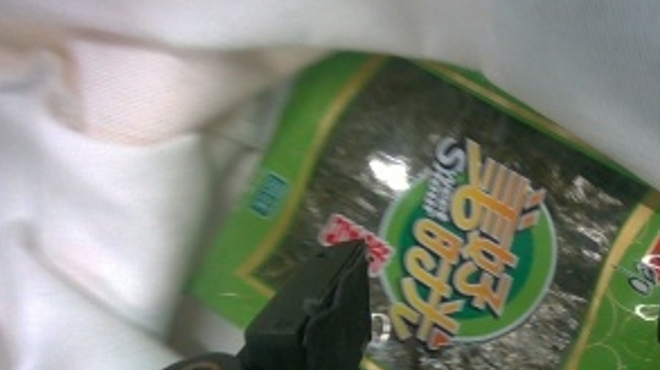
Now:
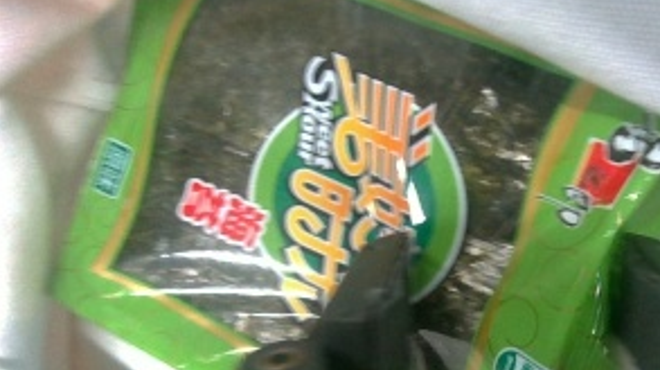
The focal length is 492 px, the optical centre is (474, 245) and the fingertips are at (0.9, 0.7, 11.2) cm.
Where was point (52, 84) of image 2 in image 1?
[228, 124]
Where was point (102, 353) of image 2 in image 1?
[217, 344]
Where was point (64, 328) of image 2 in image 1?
[191, 316]
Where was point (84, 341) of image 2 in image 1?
[204, 332]
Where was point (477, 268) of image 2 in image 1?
[559, 313]
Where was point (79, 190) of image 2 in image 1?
[234, 208]
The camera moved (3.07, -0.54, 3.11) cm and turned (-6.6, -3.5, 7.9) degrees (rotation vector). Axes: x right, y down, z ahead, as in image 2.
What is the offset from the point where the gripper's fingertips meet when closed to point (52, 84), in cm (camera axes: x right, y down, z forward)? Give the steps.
Match in image 1: (228, 124)
Lens distortion: small
Corrected for the turn = (228, 124) rotated by (6.6, 3.5, -7.9) degrees = (239, 100)
Shift in x = 239 - 52 = 187 px
Pixels from centre = 239 - 474 = -235 px
Depth = (focal length × move right - pixels from centre × move ahead) / shift = (492 × 3.07 - (-235) × 3.11) / 187 = (1510.44 - (-730.85)) / 187 = 2241.29 / 187 = 12.0 cm
Right of the camera = (x - centre x) × depth / focal length = (52 - 474) × 12.0 / 492 = -10.3 cm
Down from the camera = (y - centre y) × depth / focal length = (84 - 245) × 12.0 / 492 = -3.9 cm
Offset = (right, down, depth) - fingertips = (-10.3, -3.9, 12.0) - (0.9, 0.7, 11.2) = (-11.2, -4.6, 0.8) cm
Would the fingertips close on that exact spot? no
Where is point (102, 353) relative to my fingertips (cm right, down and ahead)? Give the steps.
Match in image 1: (217, 344)
Lens distortion: small
Corrected for the turn = (217, 344) rotated by (6.6, 3.5, -7.9) degrees = (270, 315)
Shift in x = 270 - 102 = 168 px
Pixels from centre = 270 - 474 = -204 px
Depth = (focal length × move right - pixels from centre × move ahead) / shift = (492 × 3.07 - (-204) × 3.11) / 168 = (1510.44 - (-634.44)) / 168 = 2144.88 / 168 = 12.8 cm
Right of the camera = (x - centre x) × depth / focal length = (102 - 474) × 12.8 / 492 = -9.7 cm
Down from the camera = (y - centre y) × depth / focal length = (353 - 245) × 12.8 / 492 = 2.8 cm
Offset = (right, down, depth) - fingertips = (-9.7, 2.8, 12.8) - (0.9, 0.7, 11.2) = (-10.6, 2.1, 1.6) cm
Would the fingertips close on that exact spot? no
